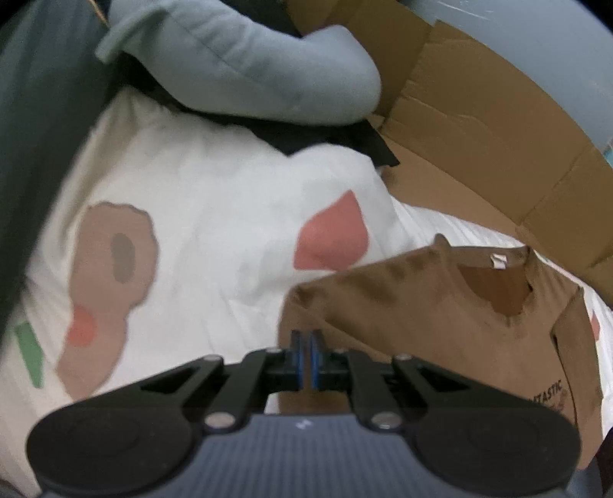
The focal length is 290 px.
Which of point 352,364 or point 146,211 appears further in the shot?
point 146,211

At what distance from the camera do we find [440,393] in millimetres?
64

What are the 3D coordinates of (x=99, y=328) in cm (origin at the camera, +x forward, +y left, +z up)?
(15.9, 15.2, -4.9)

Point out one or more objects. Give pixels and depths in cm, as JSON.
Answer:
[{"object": "bedsheet", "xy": [215, 199], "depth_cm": 18.2}]

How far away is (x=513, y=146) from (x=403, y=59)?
0.201 m

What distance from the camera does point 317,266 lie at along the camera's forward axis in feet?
0.647

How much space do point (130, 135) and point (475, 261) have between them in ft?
1.195

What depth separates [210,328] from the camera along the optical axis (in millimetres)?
173

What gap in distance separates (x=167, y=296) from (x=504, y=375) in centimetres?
31.0

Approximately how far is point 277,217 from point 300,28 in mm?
277

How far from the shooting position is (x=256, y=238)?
7.19 inches

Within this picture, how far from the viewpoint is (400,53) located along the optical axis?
0.281 m

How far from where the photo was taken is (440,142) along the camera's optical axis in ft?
1.187

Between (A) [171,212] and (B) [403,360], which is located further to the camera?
(A) [171,212]

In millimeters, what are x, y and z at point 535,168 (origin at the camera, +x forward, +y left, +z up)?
(306, -344, 141)

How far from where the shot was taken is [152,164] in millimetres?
182

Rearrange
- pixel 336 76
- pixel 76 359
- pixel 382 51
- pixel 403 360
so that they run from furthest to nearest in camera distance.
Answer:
pixel 382 51 > pixel 336 76 > pixel 76 359 > pixel 403 360

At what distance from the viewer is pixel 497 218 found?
1.247 ft
